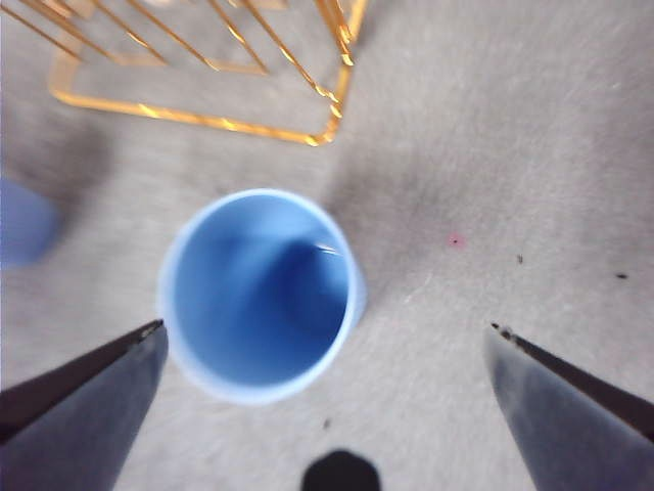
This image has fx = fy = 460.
please estimate depth for the spot at pixel [445, 128]
Report lengths in millimetres.
Answer:
288 millimeters
depth from camera for the spot at pixel [233, 92]
Report lengths in millimetres.
Answer:
323 millimeters
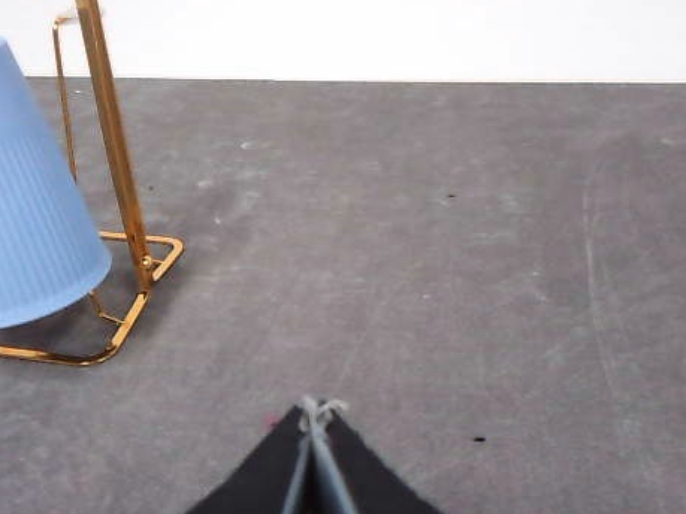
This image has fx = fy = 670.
please estimate depth for the spot at pixel [102, 431]
Report lengths in millimetres.
Answer:
288 millimeters
depth from camera for the spot at pixel [298, 194]
Report lengths in millimetres.
Answer:
496 millimeters
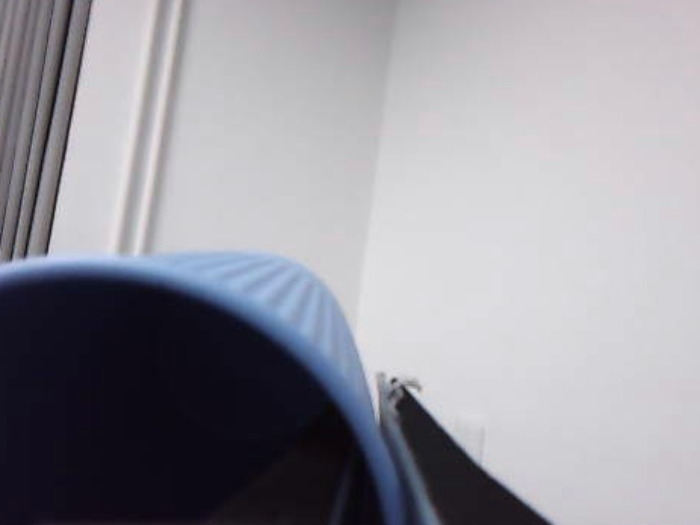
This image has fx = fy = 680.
please estimate depth for the spot at pixel [229, 262]
Report lengths in millimetres.
Answer:
145 millimeters
depth from camera for the spot at pixel [472, 412]
Report lengths in millimetres.
Answer:
1236 millimeters
